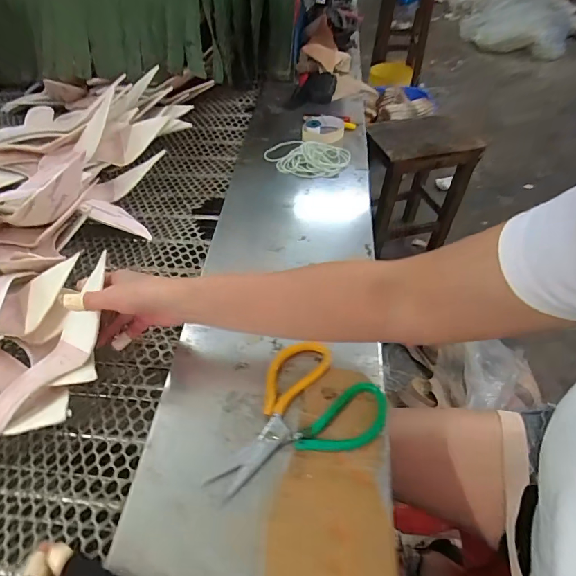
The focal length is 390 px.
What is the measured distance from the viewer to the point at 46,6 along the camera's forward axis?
0.986m

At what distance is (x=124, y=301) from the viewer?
0.376 m

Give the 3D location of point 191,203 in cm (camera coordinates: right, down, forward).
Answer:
(-17.2, -14.5, 68.9)

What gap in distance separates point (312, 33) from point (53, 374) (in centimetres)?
102.1

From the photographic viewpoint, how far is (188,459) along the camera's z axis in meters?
0.356

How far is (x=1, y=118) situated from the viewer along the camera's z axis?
94.7 centimetres

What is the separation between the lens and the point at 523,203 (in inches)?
81.05

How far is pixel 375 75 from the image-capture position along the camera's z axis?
231.4cm

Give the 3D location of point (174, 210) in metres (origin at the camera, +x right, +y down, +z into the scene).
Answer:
(-0.199, -0.132, 0.678)

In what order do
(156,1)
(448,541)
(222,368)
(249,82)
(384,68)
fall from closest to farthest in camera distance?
(222,368) → (448,541) → (156,1) → (249,82) → (384,68)

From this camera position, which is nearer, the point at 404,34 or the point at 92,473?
the point at 92,473

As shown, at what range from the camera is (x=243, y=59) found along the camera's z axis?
1.005 meters

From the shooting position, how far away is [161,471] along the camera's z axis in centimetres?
34.7

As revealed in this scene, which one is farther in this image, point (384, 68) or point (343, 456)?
point (384, 68)

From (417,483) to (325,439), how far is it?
250 millimetres

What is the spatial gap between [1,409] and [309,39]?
3.463ft

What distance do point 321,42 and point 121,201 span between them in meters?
0.693

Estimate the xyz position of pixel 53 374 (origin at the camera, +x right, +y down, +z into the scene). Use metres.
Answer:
(-0.252, 0.094, 0.395)

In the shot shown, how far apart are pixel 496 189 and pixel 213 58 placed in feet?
5.198

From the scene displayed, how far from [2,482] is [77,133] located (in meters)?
0.602

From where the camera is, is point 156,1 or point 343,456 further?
point 156,1

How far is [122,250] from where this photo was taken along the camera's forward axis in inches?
23.95

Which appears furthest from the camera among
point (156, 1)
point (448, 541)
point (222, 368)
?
point (156, 1)
